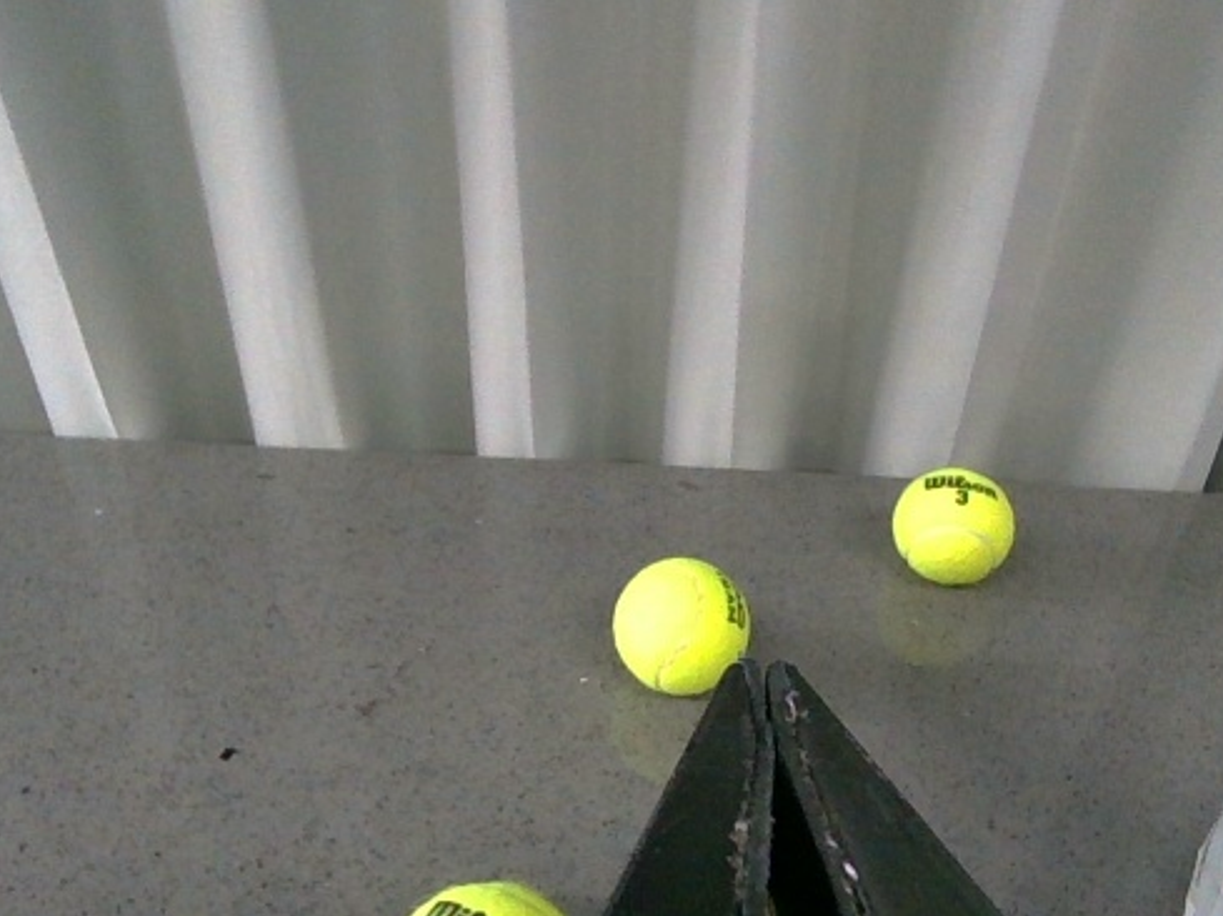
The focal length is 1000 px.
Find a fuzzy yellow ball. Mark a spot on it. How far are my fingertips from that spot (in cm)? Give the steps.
Where the fingertips would meet: pixel (742, 703), depth: about 10.2 cm
Fuzzy yellow ball: pixel (951, 514), depth: about 56.7 cm
Ahead = object depth - fingertip depth = 56.7 - 10.2 = 46.5 cm
Right of the fingertips: about 16.0 cm
Down from the fingertips: about -0.9 cm
Distance = sqrt(ahead^2 + right^2 + down^2) = sqrt(46.5^2 + 16.0^2 + (-0.9)^2) = 49.2 cm
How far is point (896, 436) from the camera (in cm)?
69.4
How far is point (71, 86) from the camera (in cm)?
57.3
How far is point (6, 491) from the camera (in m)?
0.620
